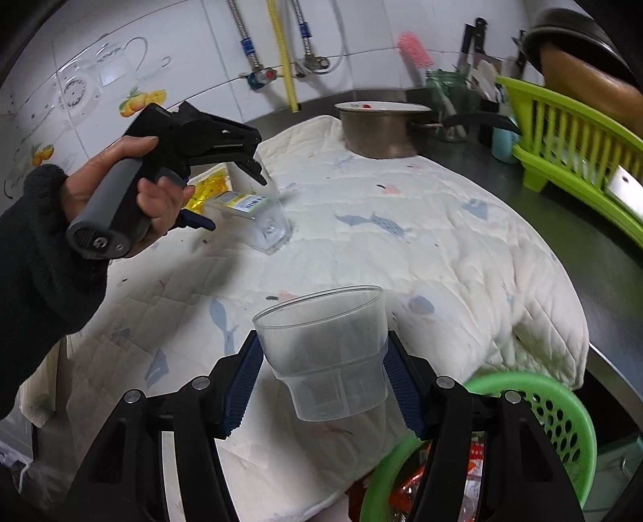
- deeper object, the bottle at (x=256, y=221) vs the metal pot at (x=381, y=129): metal pot
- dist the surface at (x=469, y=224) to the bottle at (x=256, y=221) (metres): 0.240
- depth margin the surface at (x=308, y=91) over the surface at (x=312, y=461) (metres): 0.354
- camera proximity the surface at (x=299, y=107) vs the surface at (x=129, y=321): surface at (x=129, y=321)
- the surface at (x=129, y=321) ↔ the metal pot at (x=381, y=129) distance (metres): 0.498
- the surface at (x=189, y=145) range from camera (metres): 0.174
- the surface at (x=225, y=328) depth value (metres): 0.225
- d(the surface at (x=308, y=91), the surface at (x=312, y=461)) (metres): 0.670
